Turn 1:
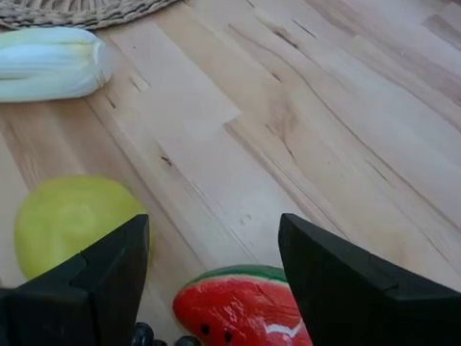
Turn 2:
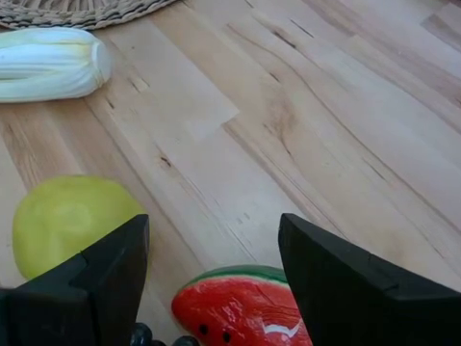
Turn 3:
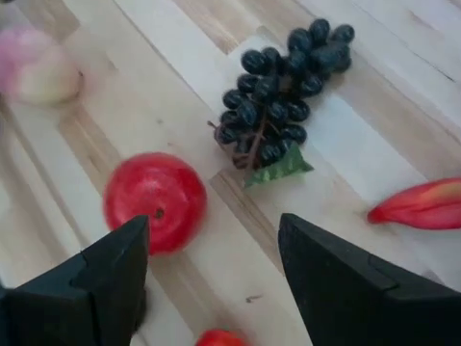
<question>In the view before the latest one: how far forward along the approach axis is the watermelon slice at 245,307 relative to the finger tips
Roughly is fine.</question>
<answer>37 mm</answer>
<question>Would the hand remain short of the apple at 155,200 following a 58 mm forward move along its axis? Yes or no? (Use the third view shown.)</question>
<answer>Yes</answer>
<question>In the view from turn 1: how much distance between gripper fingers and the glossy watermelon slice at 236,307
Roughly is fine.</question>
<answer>85 mm</answer>
